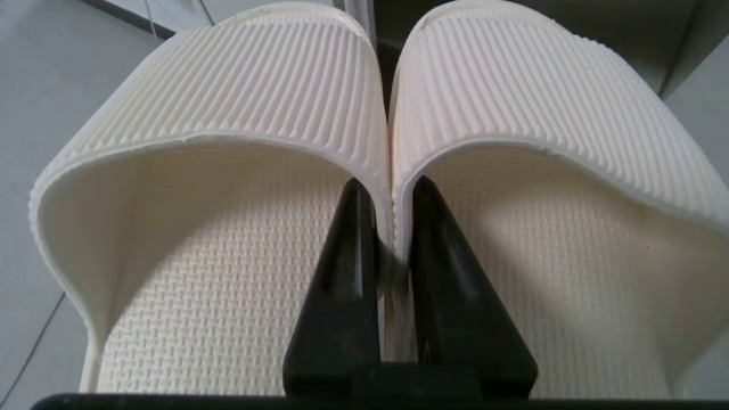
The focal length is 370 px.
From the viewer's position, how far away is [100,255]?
179mm

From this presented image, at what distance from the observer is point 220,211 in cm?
22.1

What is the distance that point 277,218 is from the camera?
22.1 cm

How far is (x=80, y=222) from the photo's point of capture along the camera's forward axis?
17.7 centimetres

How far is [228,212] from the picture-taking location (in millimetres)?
222

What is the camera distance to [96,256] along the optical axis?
17.7 cm

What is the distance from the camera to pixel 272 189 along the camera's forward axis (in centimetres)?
22.2

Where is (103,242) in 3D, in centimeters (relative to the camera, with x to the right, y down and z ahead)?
(-13.1, 1.9, 18.7)

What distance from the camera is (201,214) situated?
0.217m

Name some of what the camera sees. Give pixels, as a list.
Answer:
- white slippers [228,114]
